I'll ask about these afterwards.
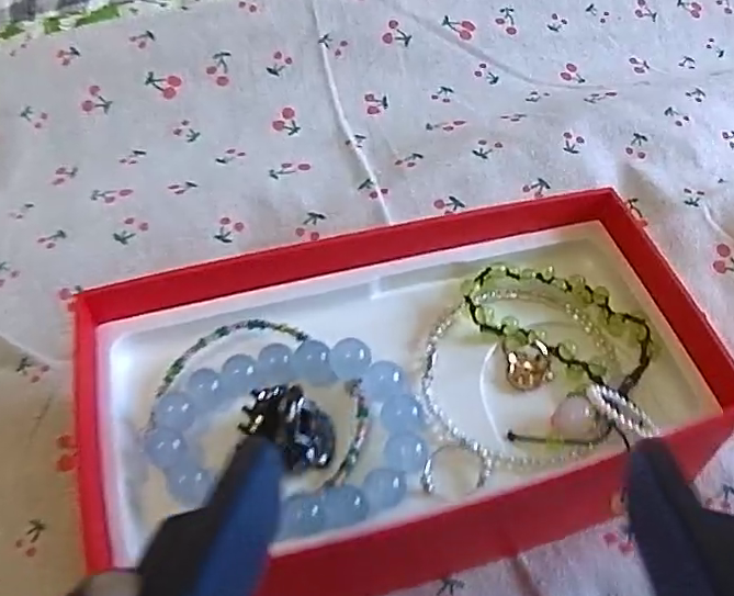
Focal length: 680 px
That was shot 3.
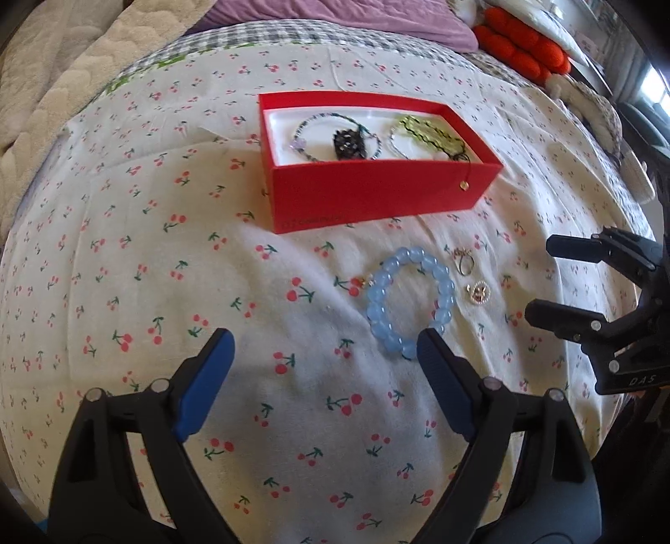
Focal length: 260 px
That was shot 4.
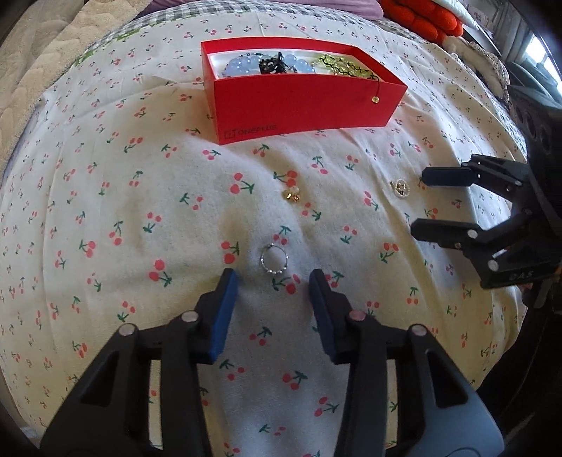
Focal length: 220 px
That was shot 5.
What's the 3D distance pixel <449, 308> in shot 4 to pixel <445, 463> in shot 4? 10.4 cm
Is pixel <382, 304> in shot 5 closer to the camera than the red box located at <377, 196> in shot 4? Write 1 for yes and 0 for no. 1
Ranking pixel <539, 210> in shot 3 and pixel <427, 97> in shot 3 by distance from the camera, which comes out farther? pixel <427, 97> in shot 3
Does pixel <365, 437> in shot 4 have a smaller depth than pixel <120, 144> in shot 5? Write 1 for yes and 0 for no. 1
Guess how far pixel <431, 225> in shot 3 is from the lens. 20.6 cm
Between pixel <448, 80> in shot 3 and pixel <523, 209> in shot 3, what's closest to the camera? pixel <523, 209> in shot 3
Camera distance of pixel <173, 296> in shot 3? 19.8 cm
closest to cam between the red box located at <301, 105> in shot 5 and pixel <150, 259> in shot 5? pixel <150, 259> in shot 5
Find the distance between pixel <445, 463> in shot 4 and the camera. 10.8 cm
